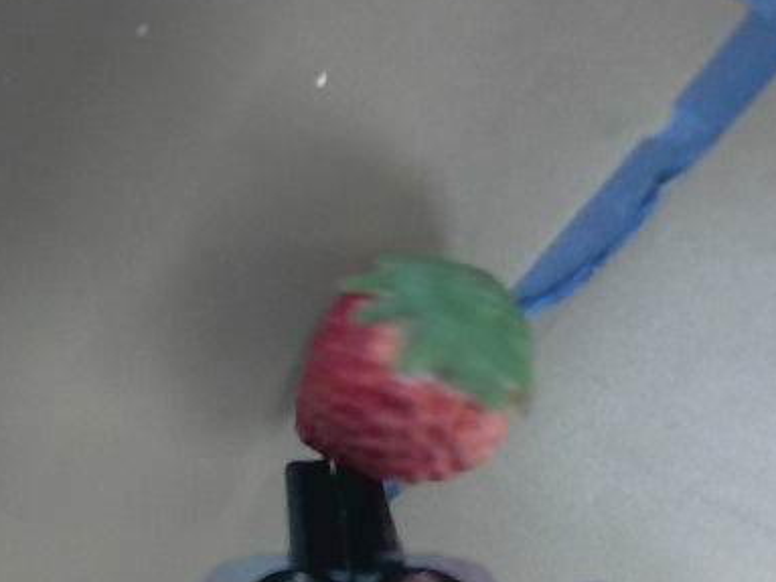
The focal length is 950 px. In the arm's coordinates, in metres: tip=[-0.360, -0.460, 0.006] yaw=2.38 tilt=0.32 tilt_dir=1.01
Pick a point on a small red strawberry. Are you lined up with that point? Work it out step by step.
Small red strawberry: at (412, 380)
Where the gripper would land: (333, 523)
Gap right in the picture ≈ 0.010 m
Gap up in the picture ≈ 0.034 m
Picture right, in the arm's axes = (cos(yaw), sin(yaw)) = (cos(2.38), sin(2.38)) = (-0.724, 0.690)
Picture up, in the arm's axes = (-sin(yaw), cos(yaw)) = (-0.690, -0.724)
Move = gap right × picture right + gap up × picture up = 0.010 × (-0.724, 0.690) + 0.034 × (-0.690, -0.724) = (-0.031, -0.018) m
Target = tip + move = (-0.360, -0.460) + (-0.031, -0.018) = (-0.391, -0.478) m
Length of the move = √((-0.031)² + (-0.018)²) = 0.036 m
Lined up (within 0.02 m)? 0.036 ≥ 0.02, so no
